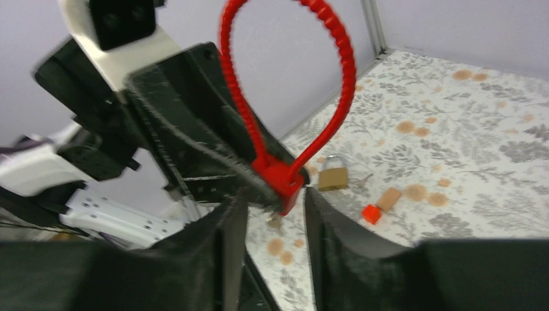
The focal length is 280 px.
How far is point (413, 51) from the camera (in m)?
0.820
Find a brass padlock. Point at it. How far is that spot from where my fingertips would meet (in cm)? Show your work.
Where the fingertips would meet: pixel (275, 193), depth ≈ 14.9 cm
Brass padlock: pixel (331, 177), depth ≈ 63.1 cm
Forward = object depth - fingertip depth = 63.1 - 14.9 = 48.2 cm
Right of the fingertips ≈ 12.4 cm
Down from the fingertips ≈ 2.3 cm
Straight-line distance = sqrt(forward^2 + right^2 + down^2) = sqrt(48.2^2 + 12.4^2 + 2.3^2) = 49.8 cm
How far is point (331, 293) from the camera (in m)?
0.093
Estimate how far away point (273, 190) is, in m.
0.167
